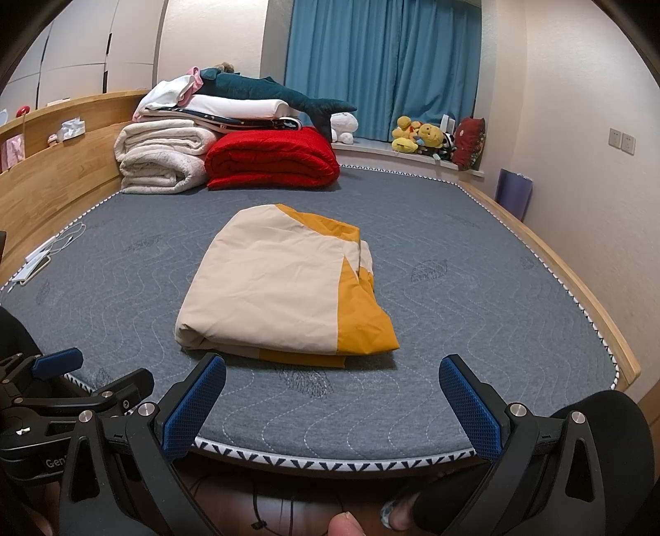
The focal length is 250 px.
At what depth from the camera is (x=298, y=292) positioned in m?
0.38

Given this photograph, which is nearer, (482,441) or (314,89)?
(482,441)

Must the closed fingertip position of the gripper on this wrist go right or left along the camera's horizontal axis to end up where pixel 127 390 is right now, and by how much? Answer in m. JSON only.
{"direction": "left", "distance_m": 0.117}

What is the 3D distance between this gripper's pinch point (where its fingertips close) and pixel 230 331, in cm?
22.8

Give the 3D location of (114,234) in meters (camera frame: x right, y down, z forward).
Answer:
(-0.756, -0.159, 0.642)

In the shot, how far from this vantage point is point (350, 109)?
93.0 centimetres

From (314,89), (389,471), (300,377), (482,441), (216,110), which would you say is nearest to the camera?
(482,441)

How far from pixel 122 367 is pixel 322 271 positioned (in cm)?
39.4

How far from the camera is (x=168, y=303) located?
429mm

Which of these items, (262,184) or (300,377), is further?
(262,184)

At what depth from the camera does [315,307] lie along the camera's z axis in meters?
0.36

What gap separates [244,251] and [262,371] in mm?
229

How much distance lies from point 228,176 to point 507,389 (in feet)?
3.86

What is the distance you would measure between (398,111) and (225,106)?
58.73 inches

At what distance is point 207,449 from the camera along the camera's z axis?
0.795 feet

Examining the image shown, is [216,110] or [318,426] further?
[216,110]

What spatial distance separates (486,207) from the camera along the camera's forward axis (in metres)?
1.11

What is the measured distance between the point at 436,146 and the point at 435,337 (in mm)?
1461

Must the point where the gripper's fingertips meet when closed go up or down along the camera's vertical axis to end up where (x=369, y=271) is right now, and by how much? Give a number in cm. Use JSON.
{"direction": "up", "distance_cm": 5.3}

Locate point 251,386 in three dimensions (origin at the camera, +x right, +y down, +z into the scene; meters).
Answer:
(-0.110, 0.148, 0.318)

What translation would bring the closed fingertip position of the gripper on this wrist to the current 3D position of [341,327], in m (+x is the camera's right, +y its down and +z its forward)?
(0.013, 0.028, 0.214)

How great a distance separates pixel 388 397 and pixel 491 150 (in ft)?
5.35

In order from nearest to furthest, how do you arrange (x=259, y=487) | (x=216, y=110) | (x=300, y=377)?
(x=300, y=377)
(x=259, y=487)
(x=216, y=110)

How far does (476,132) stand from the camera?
1.18 m

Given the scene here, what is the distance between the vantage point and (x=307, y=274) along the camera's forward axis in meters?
0.42

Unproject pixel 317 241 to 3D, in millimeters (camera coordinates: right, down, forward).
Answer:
(-29, -78, 522)

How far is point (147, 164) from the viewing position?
906 mm
